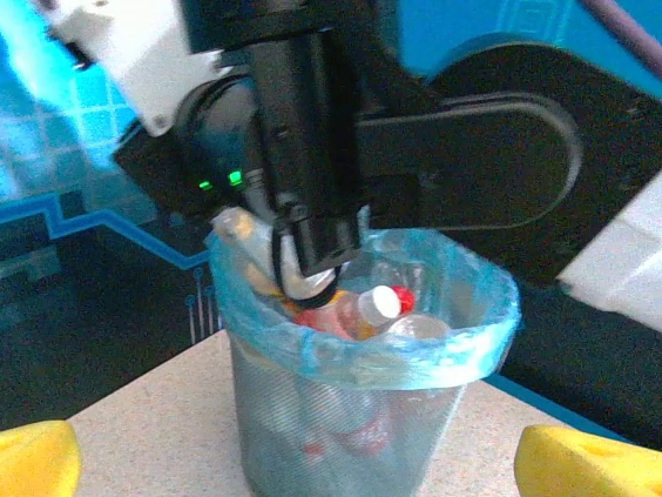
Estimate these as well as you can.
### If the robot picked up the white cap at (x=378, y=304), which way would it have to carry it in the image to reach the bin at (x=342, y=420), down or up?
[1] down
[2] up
[1]

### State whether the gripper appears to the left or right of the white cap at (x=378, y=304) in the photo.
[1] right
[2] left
[2]

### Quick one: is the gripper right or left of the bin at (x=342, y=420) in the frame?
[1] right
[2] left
[2]

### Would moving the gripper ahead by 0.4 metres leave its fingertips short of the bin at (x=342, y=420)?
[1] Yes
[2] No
[2]

